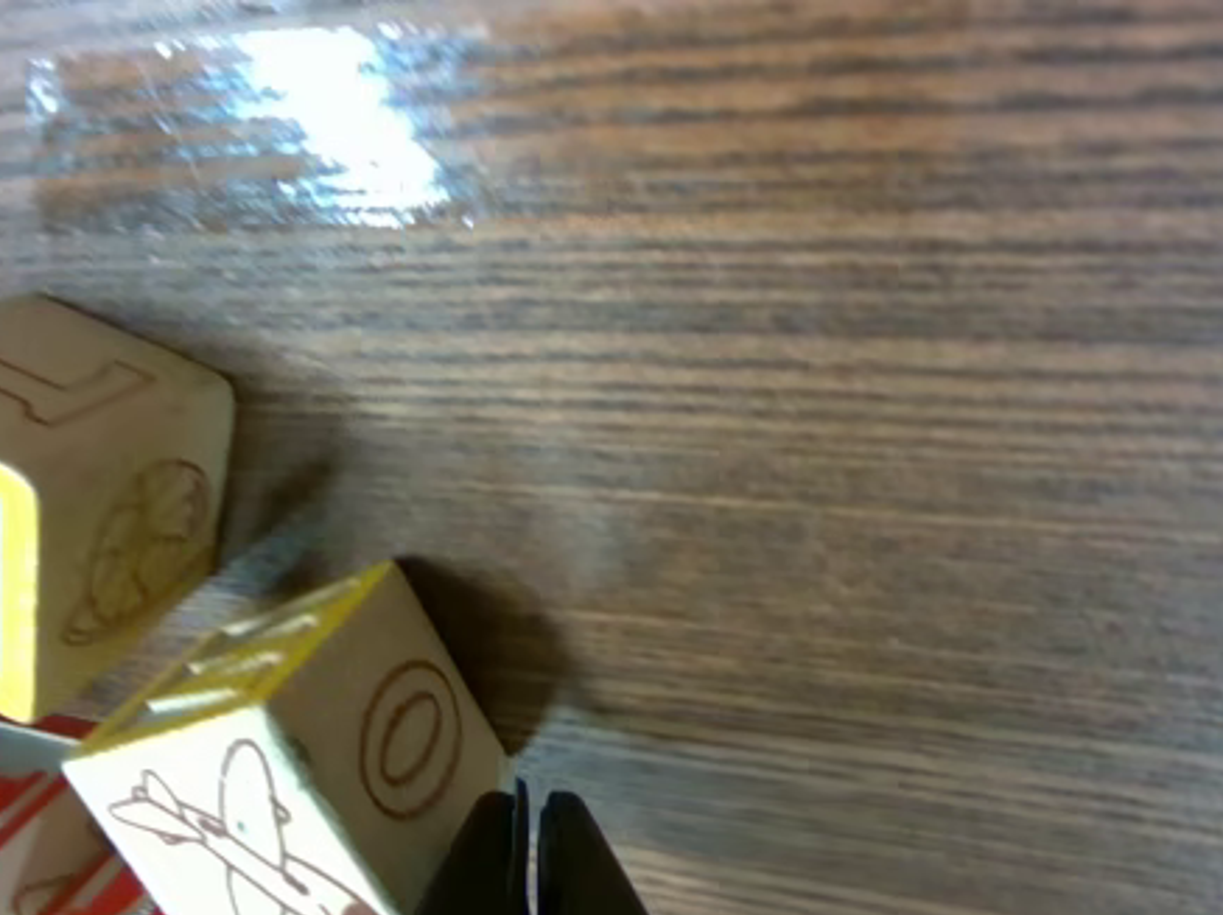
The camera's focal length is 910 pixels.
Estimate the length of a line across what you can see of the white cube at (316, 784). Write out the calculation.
Actual size ~ 3.8 cm
Edge pixels: (154, 897), (462, 683)
Size in pixels = sqrt((462 - 154)**2 + (897 - 683)**2) = 375 px
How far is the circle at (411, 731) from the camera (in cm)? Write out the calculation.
Actual size ~ 1.6 cm
Edge pixels: (411, 661), (411, 818)
Size in pixels = 818 - 661 = 157 px
Distance from the camera = focal length * actual size / size in pixels = 910 * 1.6 / 157 = 9.3 cm
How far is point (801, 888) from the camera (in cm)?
10.7
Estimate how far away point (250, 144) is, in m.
0.09
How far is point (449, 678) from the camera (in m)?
0.10
